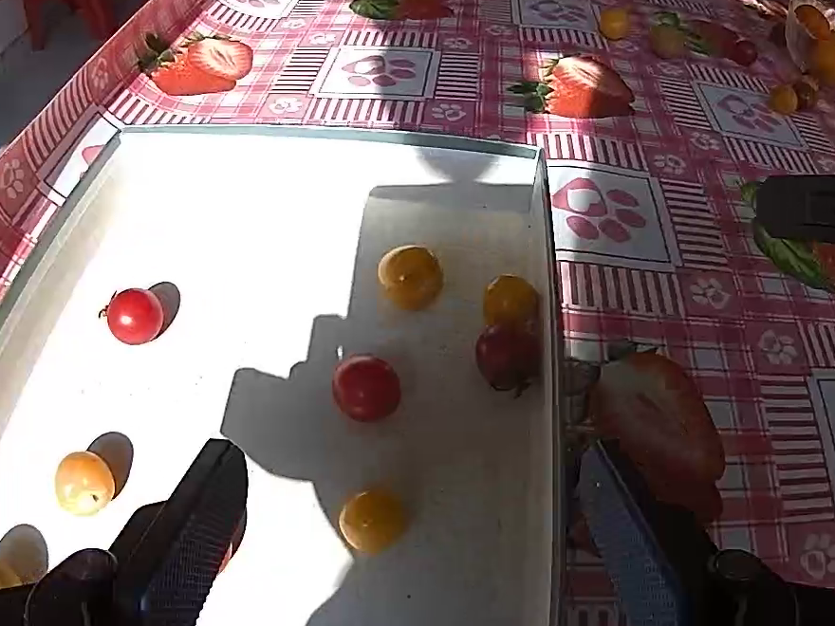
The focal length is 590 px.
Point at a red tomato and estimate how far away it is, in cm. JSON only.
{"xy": [367, 389], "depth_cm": 18.7}
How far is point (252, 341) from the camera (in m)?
0.218
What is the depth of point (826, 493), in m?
0.175
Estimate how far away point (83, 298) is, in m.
0.231
